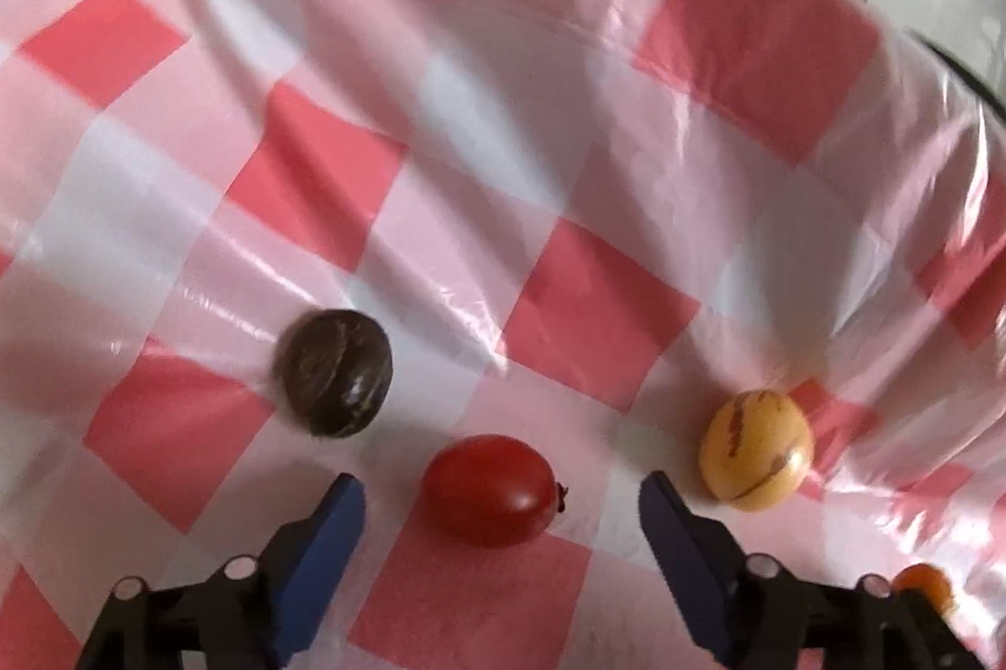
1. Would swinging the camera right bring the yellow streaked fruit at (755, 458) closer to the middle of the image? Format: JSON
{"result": "yes"}
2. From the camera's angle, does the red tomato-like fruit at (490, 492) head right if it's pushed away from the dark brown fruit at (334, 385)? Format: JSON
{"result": "yes"}
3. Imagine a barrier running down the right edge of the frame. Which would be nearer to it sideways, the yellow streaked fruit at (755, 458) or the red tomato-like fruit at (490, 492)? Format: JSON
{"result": "the yellow streaked fruit"}
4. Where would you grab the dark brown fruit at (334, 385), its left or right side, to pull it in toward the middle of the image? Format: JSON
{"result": "right"}
